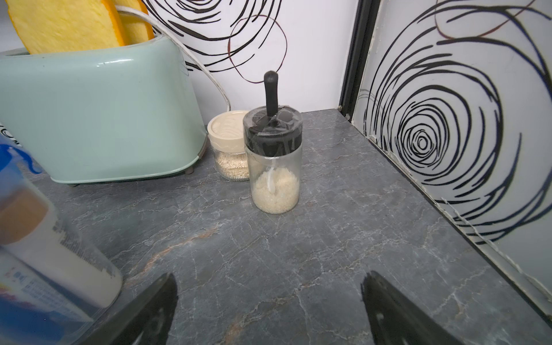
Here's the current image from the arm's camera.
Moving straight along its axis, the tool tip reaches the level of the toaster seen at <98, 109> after 0.162 m.
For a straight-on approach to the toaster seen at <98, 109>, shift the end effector 0.199 m to the left and 0.048 m up.
